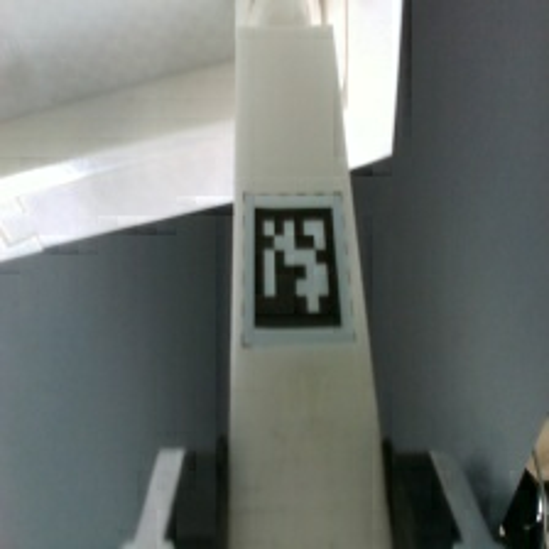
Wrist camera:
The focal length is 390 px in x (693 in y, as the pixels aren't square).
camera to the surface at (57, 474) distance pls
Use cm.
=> 35.6 centimeters
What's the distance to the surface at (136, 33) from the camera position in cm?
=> 17.5 centimeters
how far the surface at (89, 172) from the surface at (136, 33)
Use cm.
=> 4.1 centimeters
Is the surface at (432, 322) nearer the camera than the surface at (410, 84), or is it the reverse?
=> The surface at (410, 84)
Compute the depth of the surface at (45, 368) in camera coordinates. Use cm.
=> 28.5 centimeters
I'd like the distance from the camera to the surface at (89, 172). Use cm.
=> 17.3 centimeters
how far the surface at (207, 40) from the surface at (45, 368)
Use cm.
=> 20.1 centimeters
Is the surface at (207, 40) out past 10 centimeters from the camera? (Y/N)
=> Y
